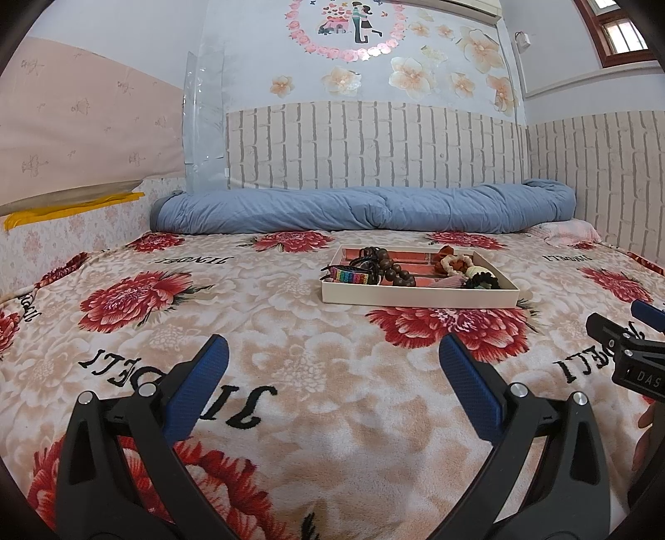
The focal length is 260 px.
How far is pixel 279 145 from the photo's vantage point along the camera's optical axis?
48.94 inches

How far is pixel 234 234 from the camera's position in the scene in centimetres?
94.0

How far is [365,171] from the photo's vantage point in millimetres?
1280

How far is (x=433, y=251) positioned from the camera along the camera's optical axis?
1.889 feet

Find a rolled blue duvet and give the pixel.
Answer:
(365, 209)

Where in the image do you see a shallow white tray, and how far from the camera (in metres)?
[416, 297], 0.368 metres

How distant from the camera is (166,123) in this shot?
94.9cm

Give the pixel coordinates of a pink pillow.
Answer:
[569, 230]

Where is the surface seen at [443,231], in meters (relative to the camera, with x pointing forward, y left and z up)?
(0.915, -0.426, 0.128)

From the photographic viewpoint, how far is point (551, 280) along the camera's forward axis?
1.381 ft

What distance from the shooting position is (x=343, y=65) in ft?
3.572

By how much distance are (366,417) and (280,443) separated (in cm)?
7.5

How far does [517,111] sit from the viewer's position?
3.584ft

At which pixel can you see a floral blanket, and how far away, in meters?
(291,332), 0.313 meters

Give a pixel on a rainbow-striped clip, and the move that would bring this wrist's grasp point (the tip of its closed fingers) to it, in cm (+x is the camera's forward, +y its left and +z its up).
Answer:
(353,276), offset (25.7, -3.3, 1.6)

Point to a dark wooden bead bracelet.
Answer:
(392,270)

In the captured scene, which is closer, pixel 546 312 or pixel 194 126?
pixel 546 312

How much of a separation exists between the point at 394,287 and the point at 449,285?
12.2 centimetres

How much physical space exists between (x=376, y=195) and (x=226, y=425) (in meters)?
0.954

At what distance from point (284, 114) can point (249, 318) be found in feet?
4.021

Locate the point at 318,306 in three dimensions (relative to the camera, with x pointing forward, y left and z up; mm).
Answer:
(382, 21, -62)

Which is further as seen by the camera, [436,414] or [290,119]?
[290,119]
